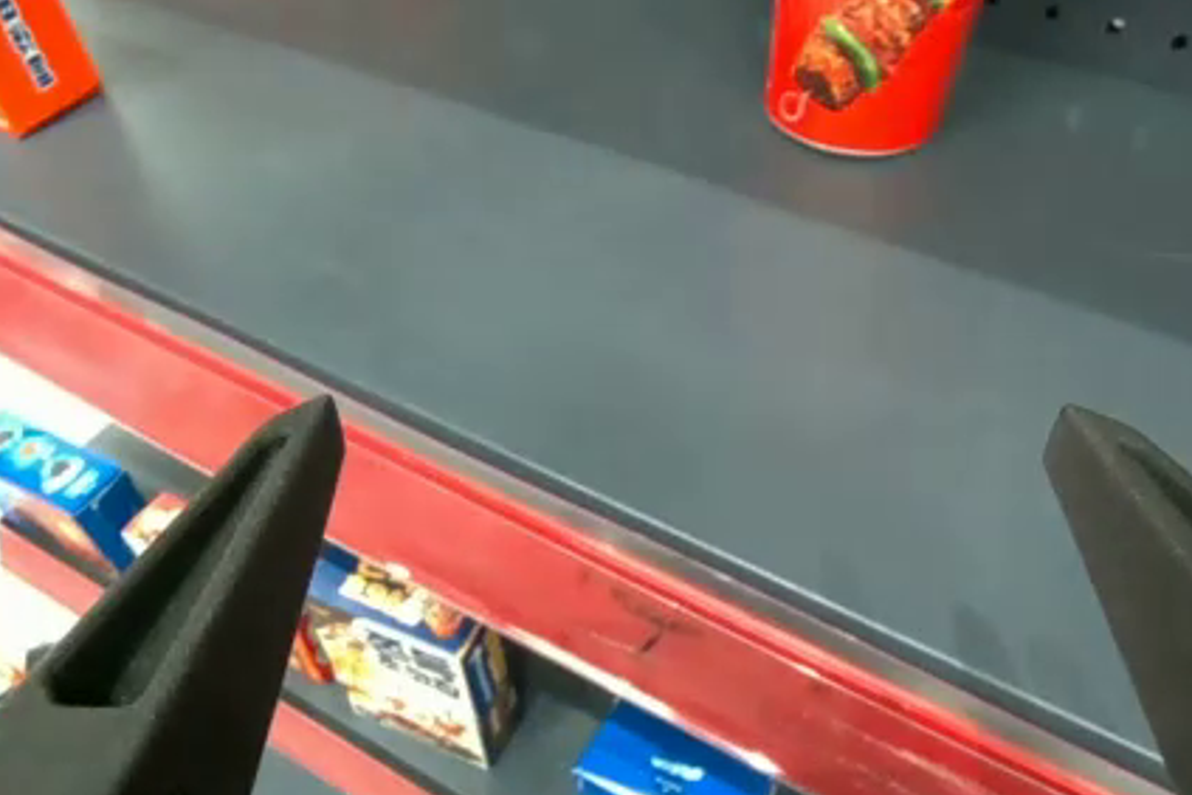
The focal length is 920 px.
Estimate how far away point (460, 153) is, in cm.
36.1
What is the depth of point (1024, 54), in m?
0.42
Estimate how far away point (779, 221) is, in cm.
34.5
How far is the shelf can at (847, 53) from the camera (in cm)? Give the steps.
Real span ≈ 6.8 cm
Edge pixels: (770, 53), (959, 53)
Span in the image = 959 - 770 = 189 px
Depth = focal length * real span / span in the image = 920 * 6.8 / 189 = 33.1 cm
